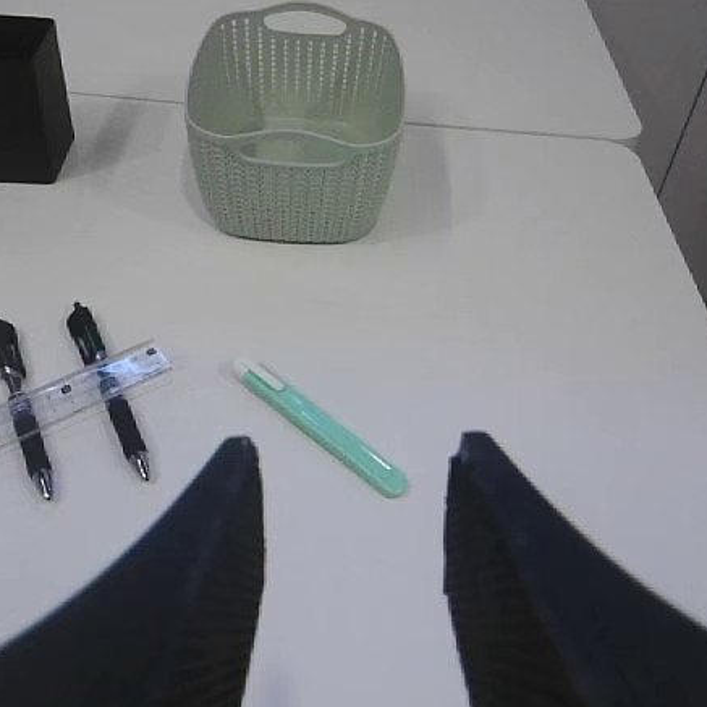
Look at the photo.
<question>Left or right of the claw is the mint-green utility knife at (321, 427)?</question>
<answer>Left, no doubt.</answer>
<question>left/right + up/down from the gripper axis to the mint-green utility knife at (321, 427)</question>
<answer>It's 0.01 m to the left and 0.18 m down.</answer>
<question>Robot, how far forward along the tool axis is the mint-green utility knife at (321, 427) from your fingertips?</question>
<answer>The mint-green utility knife at (321, 427): 0.27 m.</answer>
